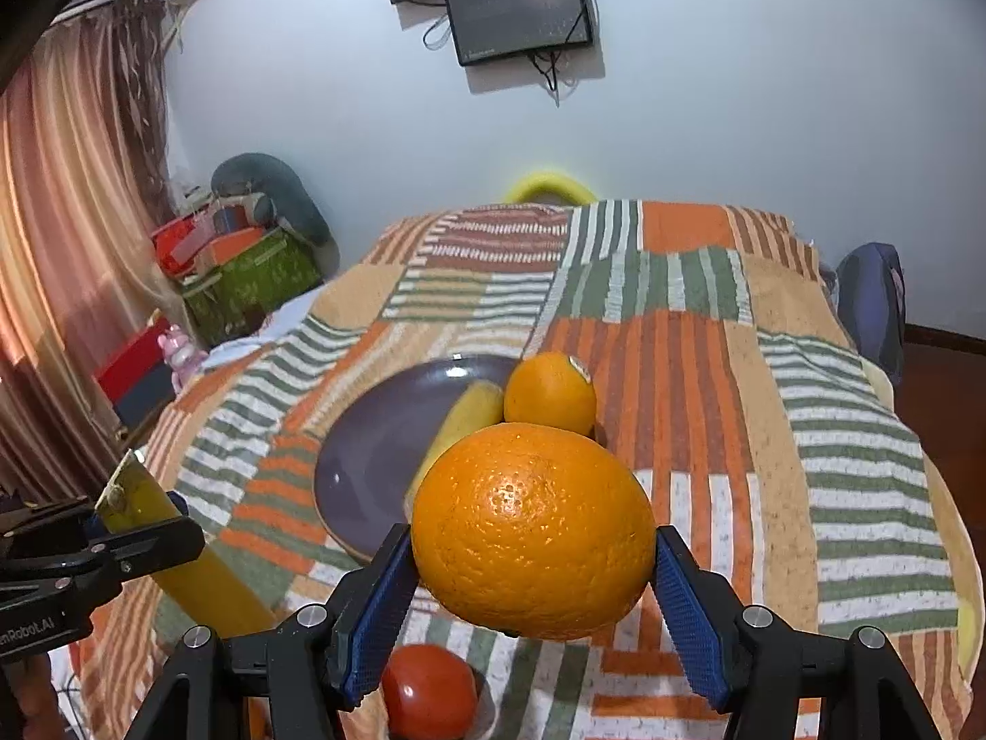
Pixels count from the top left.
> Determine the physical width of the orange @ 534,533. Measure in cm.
5.9 centimeters
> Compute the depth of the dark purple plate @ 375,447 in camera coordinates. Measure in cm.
29.2 centimeters
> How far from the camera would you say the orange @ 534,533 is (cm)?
8.5 centimeters
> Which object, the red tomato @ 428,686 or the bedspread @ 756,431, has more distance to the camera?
the bedspread
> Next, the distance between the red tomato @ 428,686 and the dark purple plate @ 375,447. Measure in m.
0.188 meters
